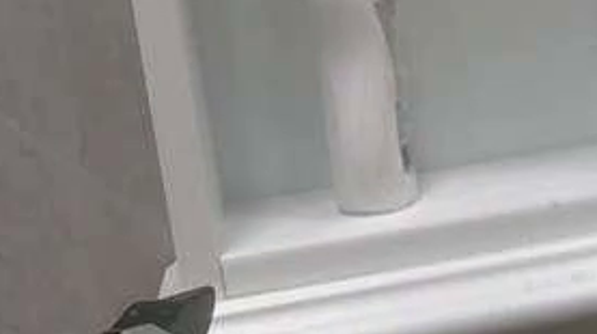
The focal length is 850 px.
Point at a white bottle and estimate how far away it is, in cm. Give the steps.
Location: (358, 57)
Edges: (320, 51), (393, 40)
Apparent size = √((393 - 320)² + (51 - 40)²) = 74 px
True size ≈ 3.4 cm
Depth = focal length · true size / apparent size = 850 · 3.4 / 74 = 39.1 cm
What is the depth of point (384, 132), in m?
0.399
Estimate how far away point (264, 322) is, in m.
0.352
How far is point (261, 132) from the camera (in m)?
0.460
